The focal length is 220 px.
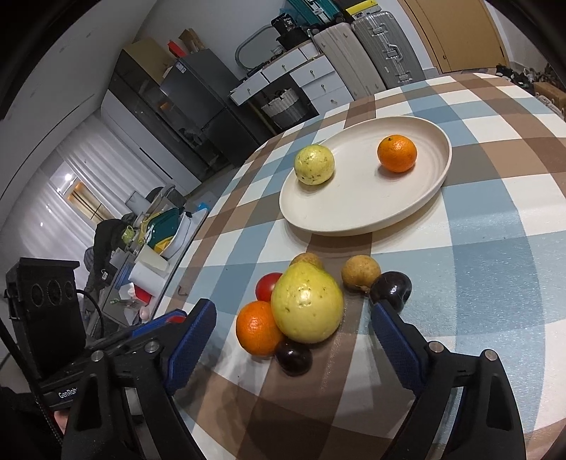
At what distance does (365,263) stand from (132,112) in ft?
11.385

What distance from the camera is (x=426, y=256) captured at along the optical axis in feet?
0.443

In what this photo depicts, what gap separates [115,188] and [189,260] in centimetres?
342.3

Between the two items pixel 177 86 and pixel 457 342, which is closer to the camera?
pixel 457 342

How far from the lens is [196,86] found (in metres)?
1.567

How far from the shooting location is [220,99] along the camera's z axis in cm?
170.0

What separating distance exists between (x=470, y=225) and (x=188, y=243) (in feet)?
2.725

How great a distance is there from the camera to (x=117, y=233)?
145.7 centimetres

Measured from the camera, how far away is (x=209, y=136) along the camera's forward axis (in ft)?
6.925

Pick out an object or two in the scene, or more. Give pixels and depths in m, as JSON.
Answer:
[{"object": "brown fruit", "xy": [361, 271], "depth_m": 0.137}, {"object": "cream plate", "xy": [357, 212], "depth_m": 0.199}, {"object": "orange", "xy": [397, 149], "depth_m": 0.172}, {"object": "guava", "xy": [314, 165], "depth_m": 0.230}]

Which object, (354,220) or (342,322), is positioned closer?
(342,322)

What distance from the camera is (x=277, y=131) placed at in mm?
2064

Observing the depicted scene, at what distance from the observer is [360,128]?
261 millimetres

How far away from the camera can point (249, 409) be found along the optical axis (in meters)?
0.135

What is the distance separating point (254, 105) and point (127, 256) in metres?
1.786

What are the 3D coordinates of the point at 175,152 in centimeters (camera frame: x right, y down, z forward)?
(-168.1, -131.5, 255.7)

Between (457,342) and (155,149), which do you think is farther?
(155,149)

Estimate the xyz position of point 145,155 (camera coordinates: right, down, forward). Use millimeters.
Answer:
(-2340, -1418, 2635)
